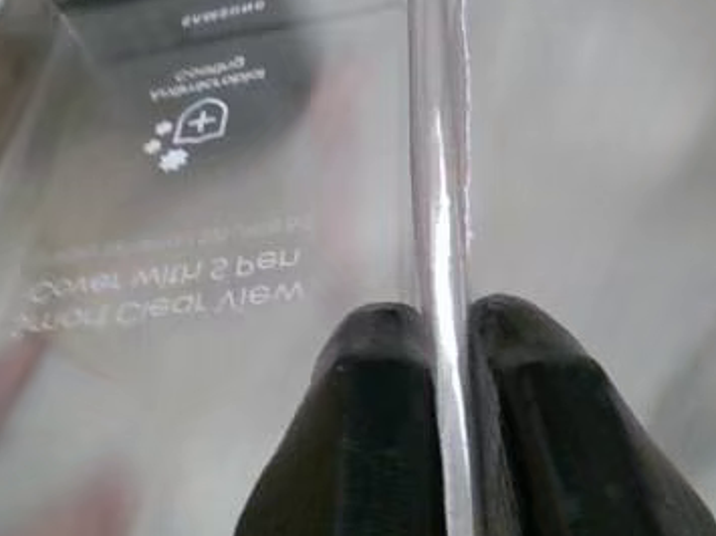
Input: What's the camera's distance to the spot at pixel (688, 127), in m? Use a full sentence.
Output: Looking through the camera, the spot at pixel (688, 127) is about 0.811 m away.
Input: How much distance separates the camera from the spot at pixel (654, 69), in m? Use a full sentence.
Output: From where the picture was taken, the spot at pixel (654, 69) is about 0.838 m away.
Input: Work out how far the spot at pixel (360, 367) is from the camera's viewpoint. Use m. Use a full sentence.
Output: The spot at pixel (360, 367) sits 0.075 m from the camera.
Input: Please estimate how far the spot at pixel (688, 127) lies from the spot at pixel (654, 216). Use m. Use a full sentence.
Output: The distance of the spot at pixel (688, 127) from the spot at pixel (654, 216) is about 0.103 m.
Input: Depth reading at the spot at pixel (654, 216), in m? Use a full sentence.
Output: Along the camera's viewing axis, the spot at pixel (654, 216) is 0.790 m out.
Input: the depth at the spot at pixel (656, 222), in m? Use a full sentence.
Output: The depth of the spot at pixel (656, 222) is 0.788 m.
